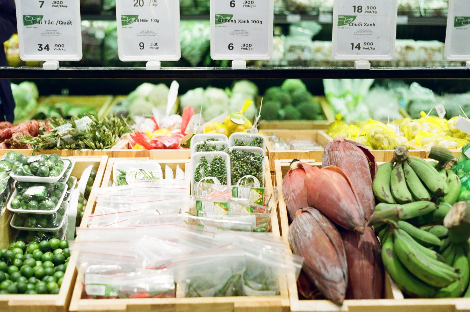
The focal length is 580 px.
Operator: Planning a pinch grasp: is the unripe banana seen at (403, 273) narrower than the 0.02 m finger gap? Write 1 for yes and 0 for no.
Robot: 0
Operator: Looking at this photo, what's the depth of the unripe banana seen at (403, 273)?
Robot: I'd estimate 1.2 m.
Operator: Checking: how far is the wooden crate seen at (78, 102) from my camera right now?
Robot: I'd estimate 2.2 m.
